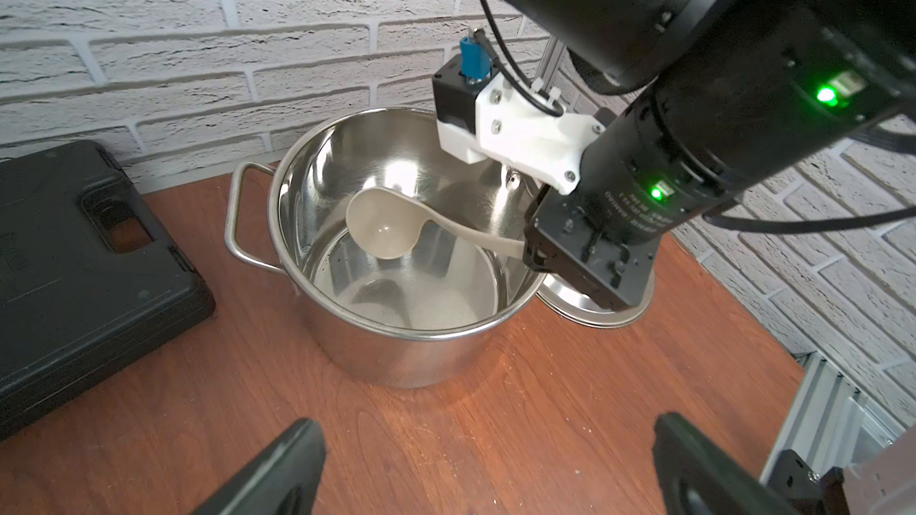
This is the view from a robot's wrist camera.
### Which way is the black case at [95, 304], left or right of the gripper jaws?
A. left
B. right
A

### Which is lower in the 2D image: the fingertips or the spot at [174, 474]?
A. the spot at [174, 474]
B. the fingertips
A

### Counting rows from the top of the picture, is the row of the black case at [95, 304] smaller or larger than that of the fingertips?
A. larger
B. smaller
B

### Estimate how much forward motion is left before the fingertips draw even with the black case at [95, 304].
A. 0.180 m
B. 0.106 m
A

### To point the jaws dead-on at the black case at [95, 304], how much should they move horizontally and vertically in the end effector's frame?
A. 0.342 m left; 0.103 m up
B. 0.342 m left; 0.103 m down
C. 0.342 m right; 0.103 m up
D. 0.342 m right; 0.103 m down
B

